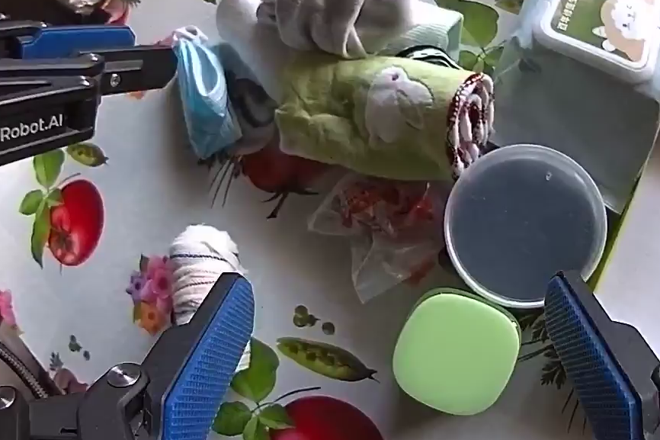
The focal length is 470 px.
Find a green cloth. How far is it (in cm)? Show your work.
Position in the image: (373, 115)
Endpoints: (359, 172), (382, 56)
Apparent span = sqrt((382 - 359)^2 + (172 - 56)^2) = 118 px
Real span ≈ 5.8 cm
Depth = focal length * real span / apparent span = 470 * 5.8 / 118 = 23.1 cm
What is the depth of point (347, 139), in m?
0.232
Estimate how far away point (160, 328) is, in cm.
25.7
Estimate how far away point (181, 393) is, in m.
0.075
